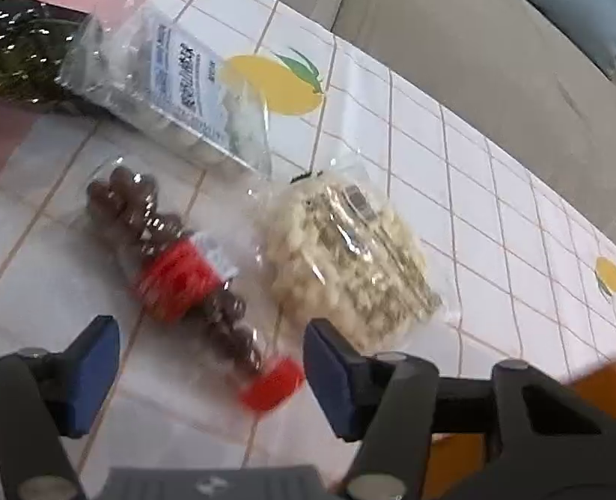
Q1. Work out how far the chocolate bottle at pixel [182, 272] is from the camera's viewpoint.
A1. 169 millimeters

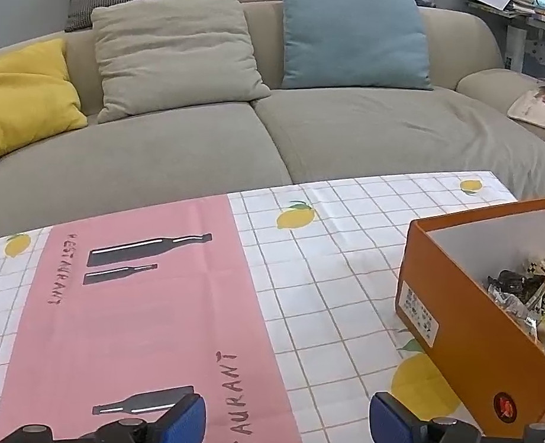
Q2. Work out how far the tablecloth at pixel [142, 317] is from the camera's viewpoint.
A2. 467 millimeters

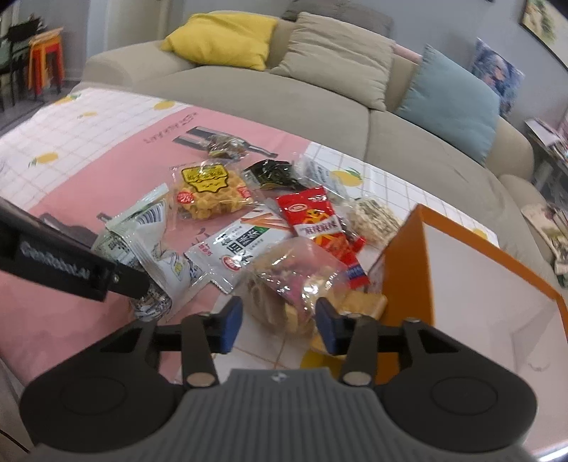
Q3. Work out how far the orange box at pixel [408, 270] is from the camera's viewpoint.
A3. 187 millimeters

